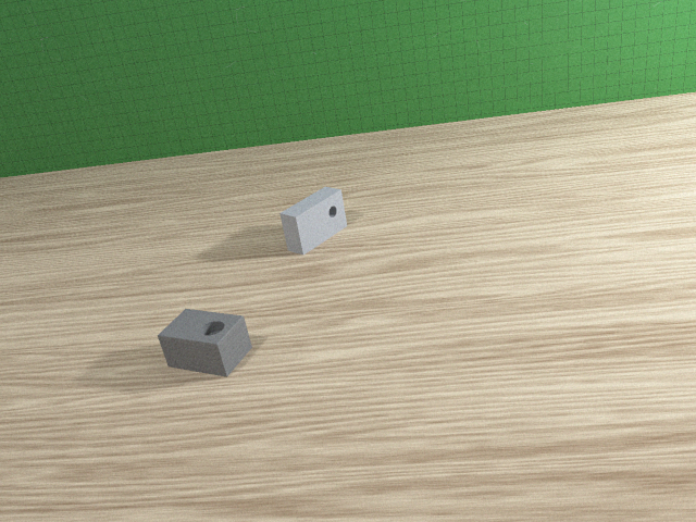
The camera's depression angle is 29°.
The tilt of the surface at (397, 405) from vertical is 90°.
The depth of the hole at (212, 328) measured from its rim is 0.010 m.
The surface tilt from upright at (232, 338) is 1°.
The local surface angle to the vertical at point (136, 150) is 0°.
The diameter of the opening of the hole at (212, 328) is 0.020 m.
